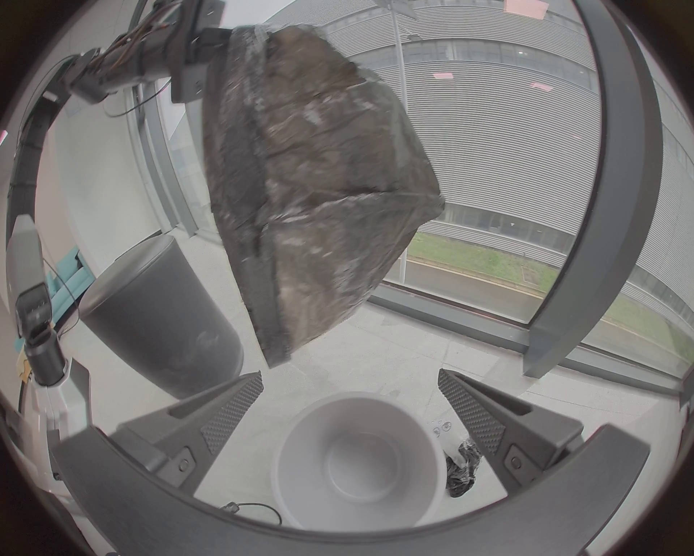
Measure the straight-line distance from the surface at [448, 249] to the surface at [467, 353]. Use m.
0.315 meters
Measure the straight-line distance from the surface at [304, 381] to the surface at [214, 261]. Use m.
1.154 meters
Measure the straight-line distance from the surface at [208, 252] to the surface at [401, 285]. Use m.
1.518 meters
